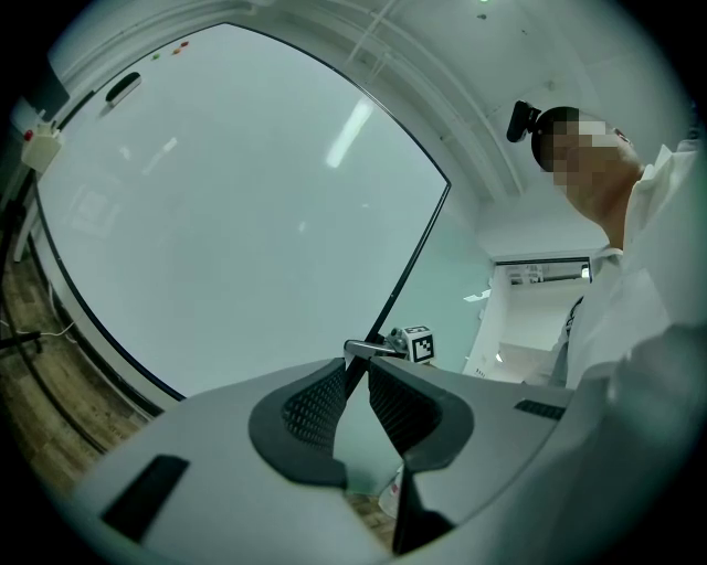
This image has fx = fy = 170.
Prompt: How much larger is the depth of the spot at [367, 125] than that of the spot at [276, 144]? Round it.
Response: 8 centimeters

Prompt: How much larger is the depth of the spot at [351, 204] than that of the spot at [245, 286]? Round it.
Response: 9 centimeters

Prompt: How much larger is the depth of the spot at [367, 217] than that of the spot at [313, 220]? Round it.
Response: 6 centimeters

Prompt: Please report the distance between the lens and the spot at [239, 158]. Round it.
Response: 25 centimeters

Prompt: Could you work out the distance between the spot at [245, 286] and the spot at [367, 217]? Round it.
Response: 29 centimeters

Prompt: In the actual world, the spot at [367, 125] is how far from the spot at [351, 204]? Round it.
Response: 25 centimeters

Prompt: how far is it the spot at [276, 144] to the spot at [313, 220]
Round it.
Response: 19 centimeters

